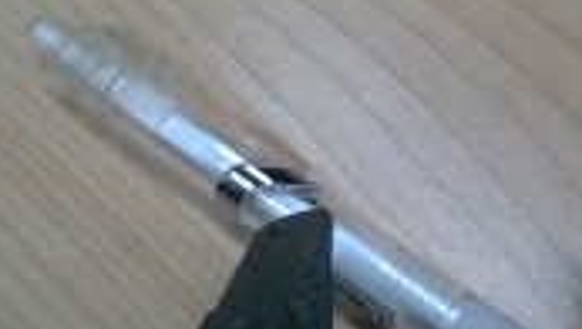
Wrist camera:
[INFO] the surface at column 99, row 25 distance from viewpoint: 152 mm
[INFO] line length the surface at column 348, row 303 to the surface at column 496, row 146: 42 mm
[INFO] the surface at column 348, row 303 distance from viewpoint: 99 mm
[INFO] the surface at column 89, row 146 distance to camera: 138 mm
[INFO] camera-to-surface at column 105, row 115 distance: 139 mm
[INFO] the surface at column 18, row 260 depth (from camera): 129 mm
